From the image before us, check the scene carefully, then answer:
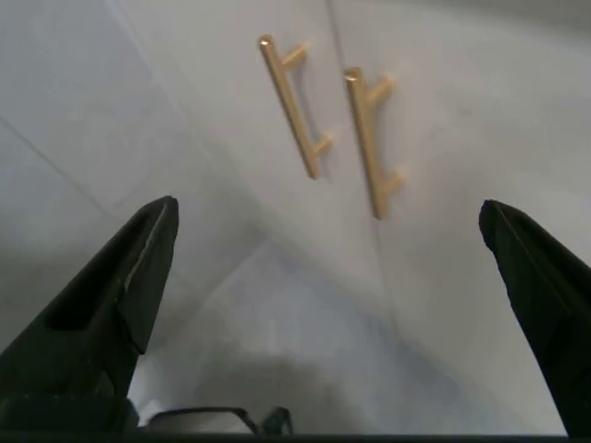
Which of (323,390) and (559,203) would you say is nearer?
(559,203)

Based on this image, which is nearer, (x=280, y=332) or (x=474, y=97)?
(x=474, y=97)

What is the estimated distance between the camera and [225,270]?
100.8 cm

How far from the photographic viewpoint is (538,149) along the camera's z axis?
213mm

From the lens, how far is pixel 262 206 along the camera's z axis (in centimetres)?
78.3

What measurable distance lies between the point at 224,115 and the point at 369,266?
28.9cm

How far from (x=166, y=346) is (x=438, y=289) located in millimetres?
742

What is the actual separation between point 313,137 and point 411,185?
10.8cm

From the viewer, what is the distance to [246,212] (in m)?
0.949

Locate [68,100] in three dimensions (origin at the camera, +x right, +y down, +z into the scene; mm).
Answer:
(-325, -174, 579)

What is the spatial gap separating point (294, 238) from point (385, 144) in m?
0.490

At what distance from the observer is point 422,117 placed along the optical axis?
26.3 centimetres

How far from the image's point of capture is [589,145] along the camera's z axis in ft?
0.620

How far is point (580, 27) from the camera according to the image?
15.4cm

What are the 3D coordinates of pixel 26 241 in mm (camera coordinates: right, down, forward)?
(-433, 33, 653)

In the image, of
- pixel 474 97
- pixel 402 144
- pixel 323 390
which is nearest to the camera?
pixel 474 97

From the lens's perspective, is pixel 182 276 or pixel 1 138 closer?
pixel 1 138

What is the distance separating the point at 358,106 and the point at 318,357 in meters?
0.710

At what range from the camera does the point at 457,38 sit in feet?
0.644

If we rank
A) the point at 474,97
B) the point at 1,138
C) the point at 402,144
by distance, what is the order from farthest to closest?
1. the point at 1,138
2. the point at 402,144
3. the point at 474,97

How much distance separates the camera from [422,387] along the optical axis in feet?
2.538

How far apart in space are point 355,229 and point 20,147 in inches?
18.91

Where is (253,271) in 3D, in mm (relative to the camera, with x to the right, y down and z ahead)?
(-108, 127, 1027)
